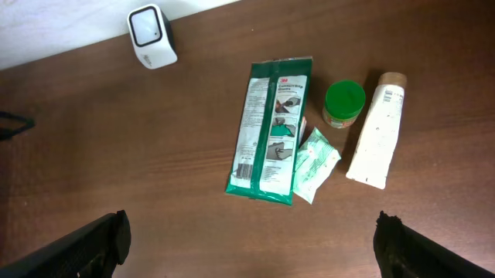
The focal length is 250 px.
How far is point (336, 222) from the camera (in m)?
0.464
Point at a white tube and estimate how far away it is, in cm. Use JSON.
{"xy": [368, 169], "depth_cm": 45.0}
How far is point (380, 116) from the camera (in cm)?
46.1
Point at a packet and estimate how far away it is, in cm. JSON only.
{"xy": [261, 171], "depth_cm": 49.2}
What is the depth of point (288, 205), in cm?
46.1
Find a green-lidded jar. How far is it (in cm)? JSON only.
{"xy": [346, 96], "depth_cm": 43.7}
